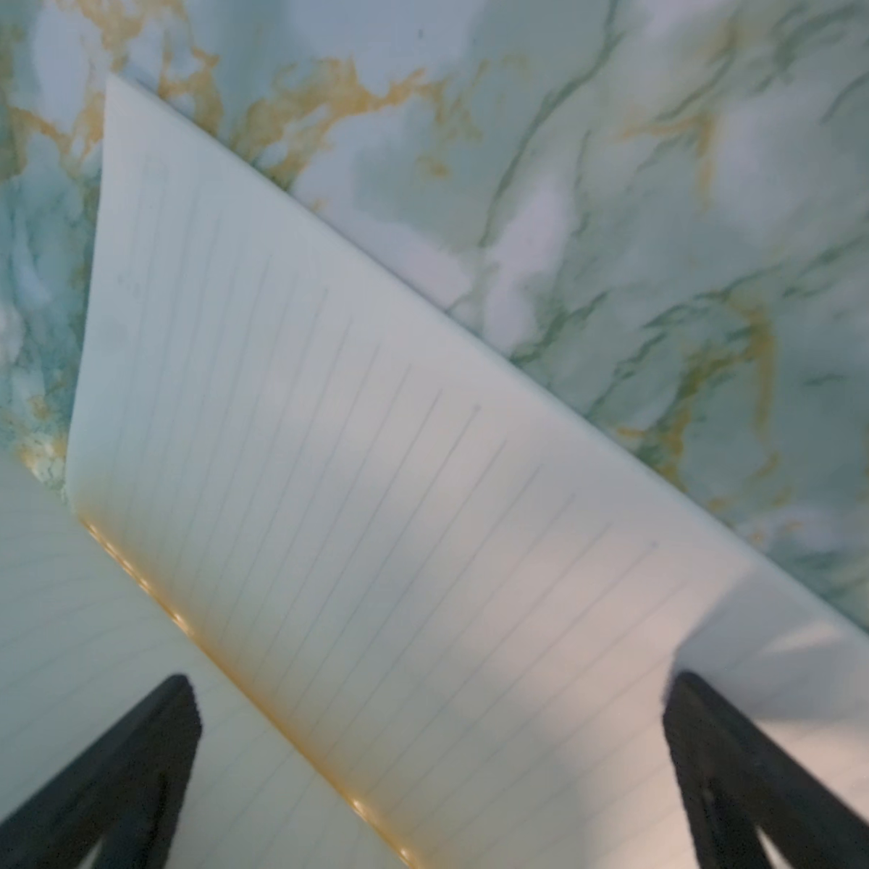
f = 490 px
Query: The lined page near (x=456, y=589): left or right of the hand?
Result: right
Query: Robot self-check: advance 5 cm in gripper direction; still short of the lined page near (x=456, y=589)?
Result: No
